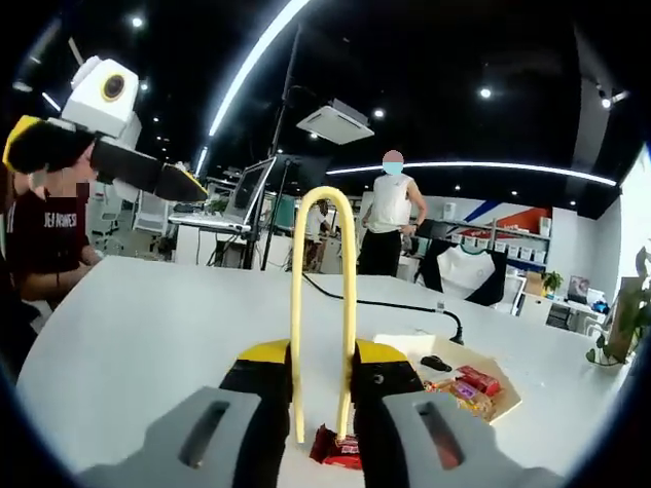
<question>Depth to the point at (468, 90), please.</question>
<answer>169 cm</answer>
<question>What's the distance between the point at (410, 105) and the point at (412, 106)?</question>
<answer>4 cm</answer>
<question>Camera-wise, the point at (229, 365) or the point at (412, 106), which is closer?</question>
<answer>the point at (229, 365)</answer>
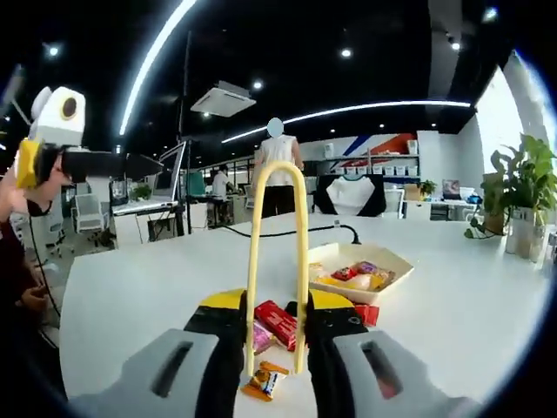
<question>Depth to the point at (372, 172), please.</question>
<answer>425 cm</answer>
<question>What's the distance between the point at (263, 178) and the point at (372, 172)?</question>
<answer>495 cm</answer>
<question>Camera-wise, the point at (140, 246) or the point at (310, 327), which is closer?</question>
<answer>the point at (310, 327)</answer>
